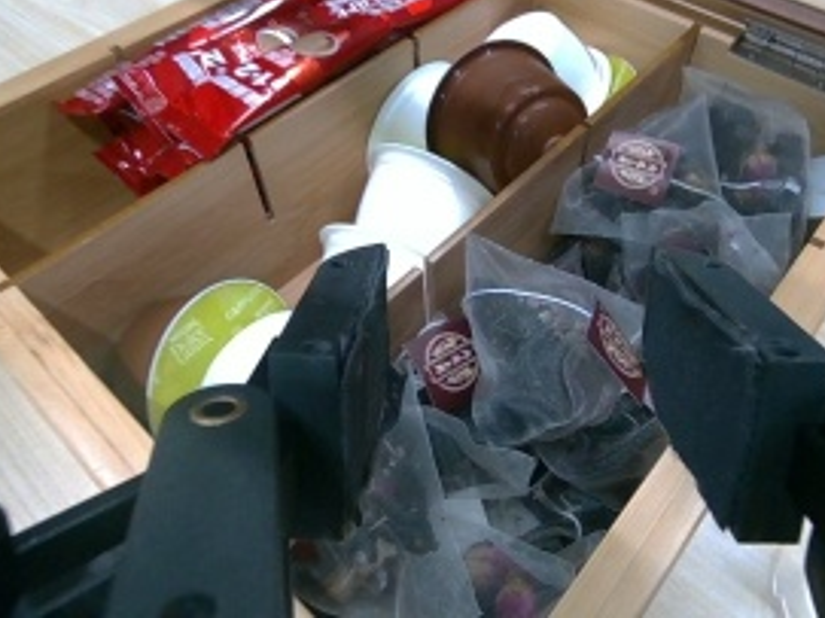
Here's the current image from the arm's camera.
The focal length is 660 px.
From the camera's view, to reach the cup, which way must the box at x=25, y=229 travel horizontally?
right
Does the cup measure over 30 millimetres across? Write 1 for yes and 0 for no.
1
In the image, should the box at x=25, y=229 move up or down to reach the cup?
up
